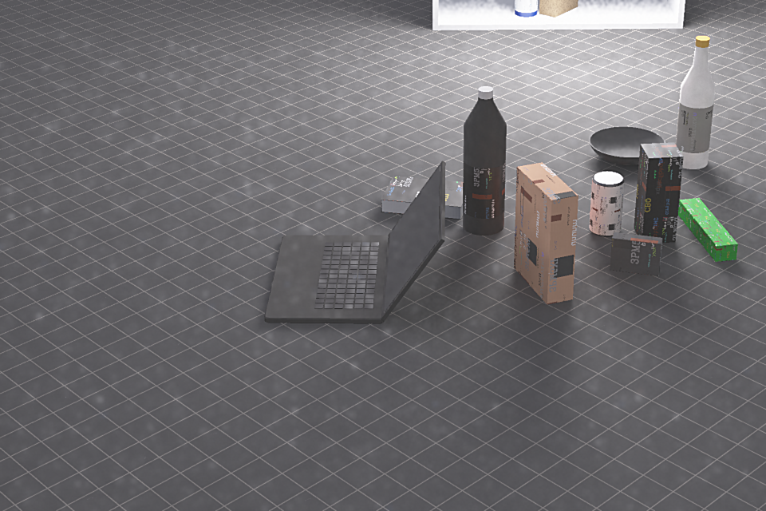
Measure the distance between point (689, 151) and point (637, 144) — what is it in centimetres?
15.4

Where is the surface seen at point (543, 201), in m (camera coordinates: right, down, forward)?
(0.299, -0.100, 2.576)

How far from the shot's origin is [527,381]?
7.956 ft

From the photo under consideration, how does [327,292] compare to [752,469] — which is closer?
[752,469]

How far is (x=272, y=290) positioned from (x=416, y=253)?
0.992 feet

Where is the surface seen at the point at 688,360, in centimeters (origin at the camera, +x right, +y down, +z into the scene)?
(54.5, 18.7, 247.3)

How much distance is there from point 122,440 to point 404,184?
3.296 ft

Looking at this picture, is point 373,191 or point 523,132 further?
point 523,132

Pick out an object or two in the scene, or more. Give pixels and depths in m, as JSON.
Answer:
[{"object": "laptop", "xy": [357, 267], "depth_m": 2.769}, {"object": "can", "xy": [606, 204], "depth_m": 2.844}]

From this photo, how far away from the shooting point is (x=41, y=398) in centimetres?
240.7

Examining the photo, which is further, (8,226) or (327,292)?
(8,226)

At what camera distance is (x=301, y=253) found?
2.822 metres

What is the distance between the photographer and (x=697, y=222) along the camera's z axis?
2855 mm

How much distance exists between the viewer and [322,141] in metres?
3.334

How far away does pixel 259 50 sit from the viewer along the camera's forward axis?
3.886 meters

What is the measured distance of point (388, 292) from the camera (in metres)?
2.639

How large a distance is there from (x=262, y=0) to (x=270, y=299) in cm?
183.5

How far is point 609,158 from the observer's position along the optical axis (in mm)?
3151
